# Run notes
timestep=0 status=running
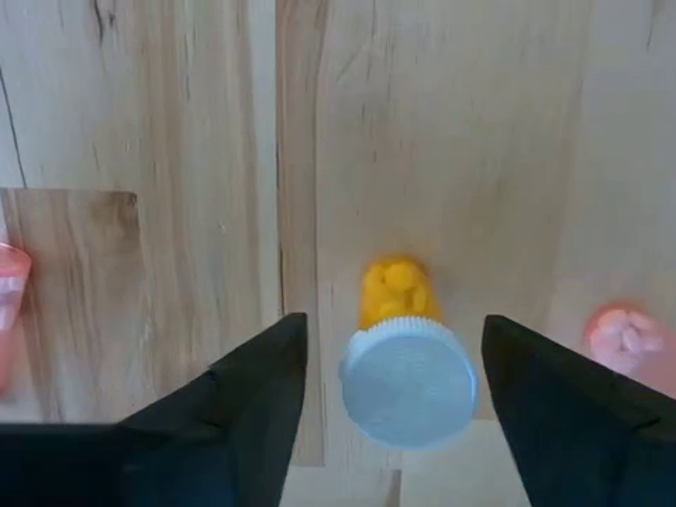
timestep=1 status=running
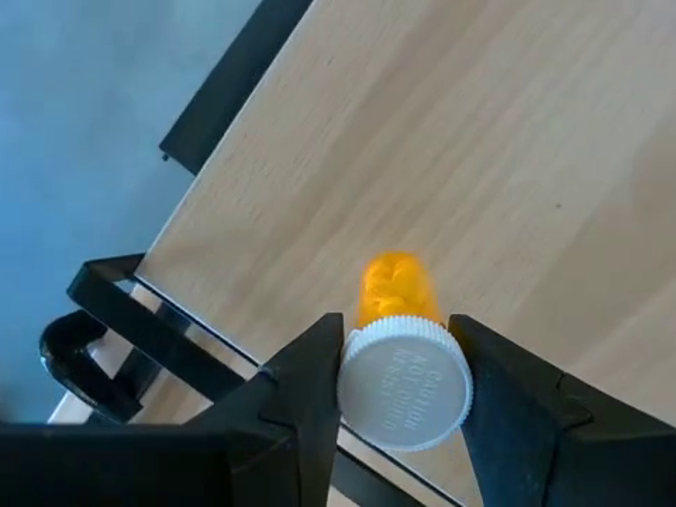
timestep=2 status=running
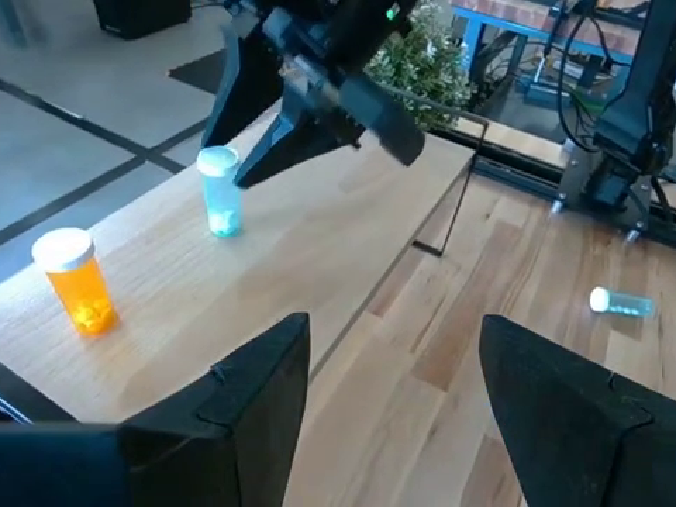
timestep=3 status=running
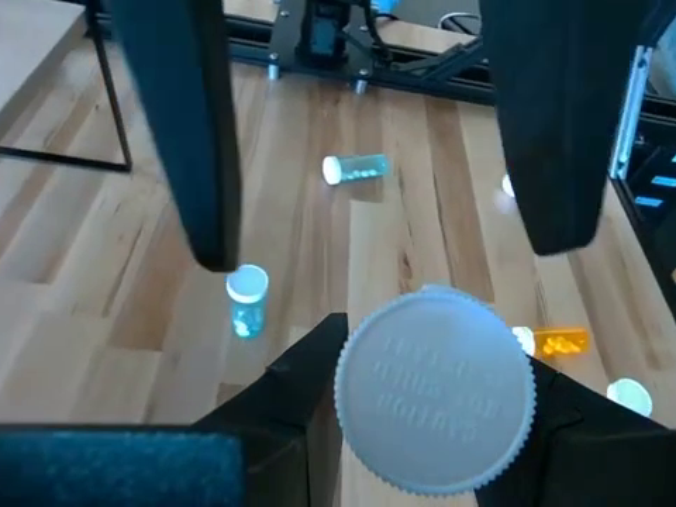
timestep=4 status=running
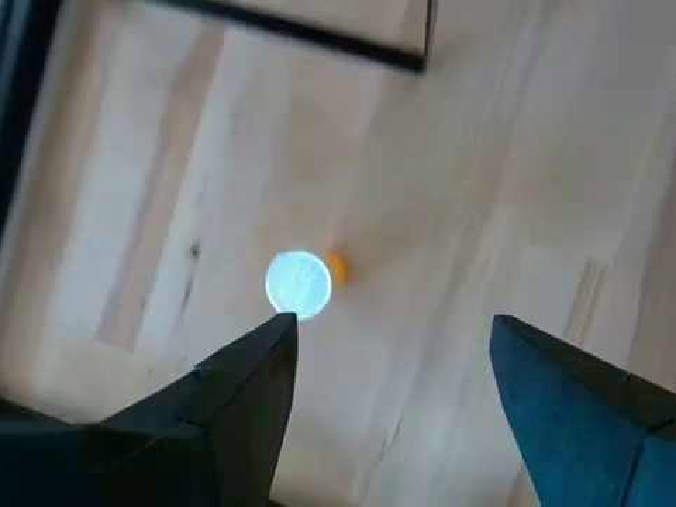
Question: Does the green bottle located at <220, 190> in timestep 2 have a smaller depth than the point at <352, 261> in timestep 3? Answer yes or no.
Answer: Yes.

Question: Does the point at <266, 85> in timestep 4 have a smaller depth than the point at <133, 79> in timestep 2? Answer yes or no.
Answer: Yes.

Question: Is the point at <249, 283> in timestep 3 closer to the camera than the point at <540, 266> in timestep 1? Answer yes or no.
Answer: No.

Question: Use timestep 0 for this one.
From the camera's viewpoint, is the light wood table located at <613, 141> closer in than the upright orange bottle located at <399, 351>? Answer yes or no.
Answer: No.

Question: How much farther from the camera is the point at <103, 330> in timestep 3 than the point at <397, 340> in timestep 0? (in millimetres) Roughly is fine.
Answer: 247 millimetres.

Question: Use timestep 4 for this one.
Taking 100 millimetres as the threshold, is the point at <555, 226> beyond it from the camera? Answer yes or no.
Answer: Yes.

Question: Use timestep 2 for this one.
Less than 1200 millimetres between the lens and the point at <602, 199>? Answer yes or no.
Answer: Yes.

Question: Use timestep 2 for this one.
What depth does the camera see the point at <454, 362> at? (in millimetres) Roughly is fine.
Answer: 447 millimetres.

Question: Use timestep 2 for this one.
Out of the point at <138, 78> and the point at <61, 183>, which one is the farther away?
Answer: The point at <138, 78>.

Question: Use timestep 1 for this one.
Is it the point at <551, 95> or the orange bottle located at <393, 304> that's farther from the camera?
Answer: The point at <551, 95>.

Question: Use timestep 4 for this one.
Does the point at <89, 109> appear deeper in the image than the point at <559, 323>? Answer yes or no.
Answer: Yes.

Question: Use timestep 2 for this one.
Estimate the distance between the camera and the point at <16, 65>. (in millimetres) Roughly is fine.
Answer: 2582 millimetres.

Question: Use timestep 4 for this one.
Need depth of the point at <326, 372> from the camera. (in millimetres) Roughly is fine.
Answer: 252 millimetres.

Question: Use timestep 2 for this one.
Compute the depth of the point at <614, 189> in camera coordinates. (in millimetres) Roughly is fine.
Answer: 605 millimetres.

